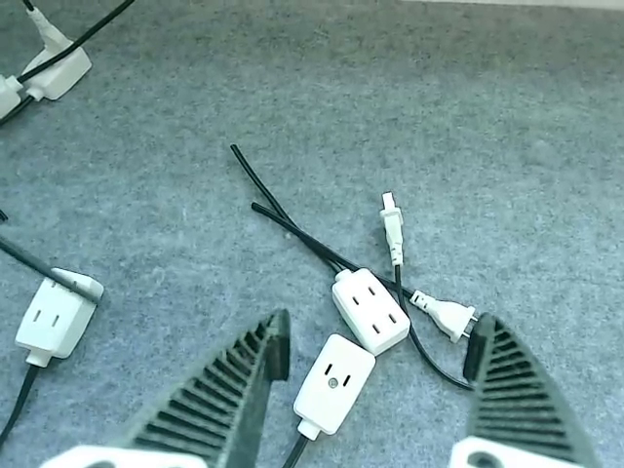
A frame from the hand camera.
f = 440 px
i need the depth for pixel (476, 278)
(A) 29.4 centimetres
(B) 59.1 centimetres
A
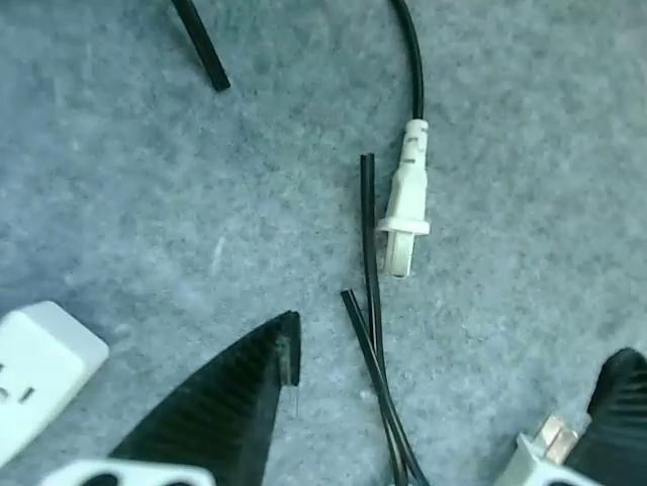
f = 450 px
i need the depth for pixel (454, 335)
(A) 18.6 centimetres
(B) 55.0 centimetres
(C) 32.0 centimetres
A
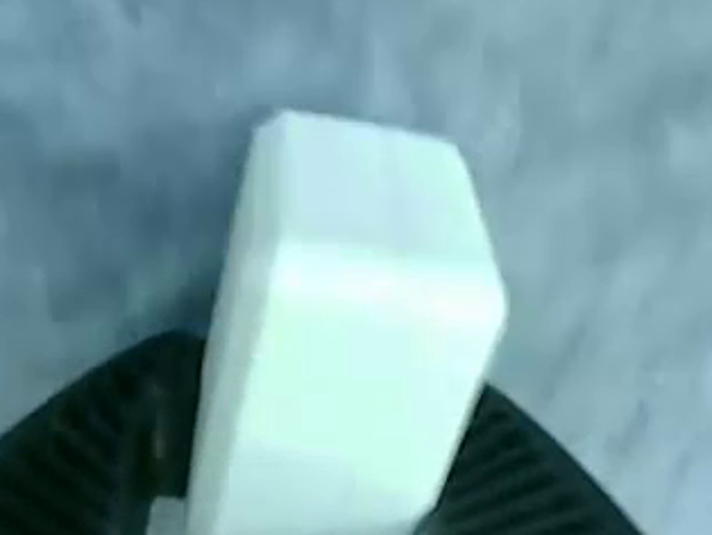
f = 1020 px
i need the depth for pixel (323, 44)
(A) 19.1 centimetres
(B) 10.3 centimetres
B
